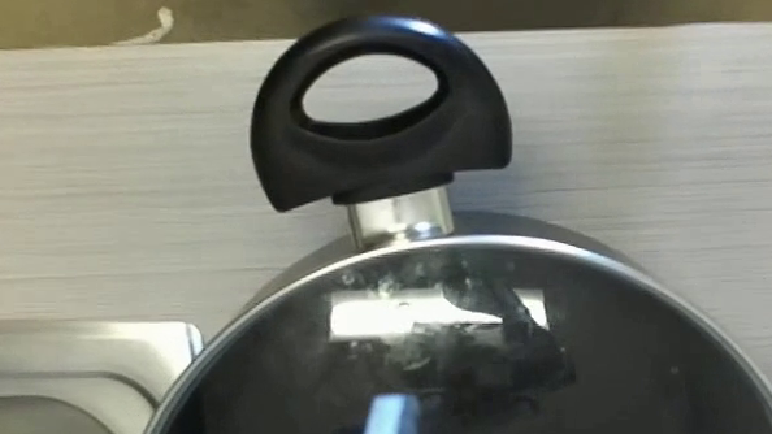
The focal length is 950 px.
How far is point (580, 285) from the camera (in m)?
0.313
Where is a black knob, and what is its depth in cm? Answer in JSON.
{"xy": [385, 157], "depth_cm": 29.9}
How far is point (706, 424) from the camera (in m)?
0.331
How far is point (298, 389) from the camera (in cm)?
31.9
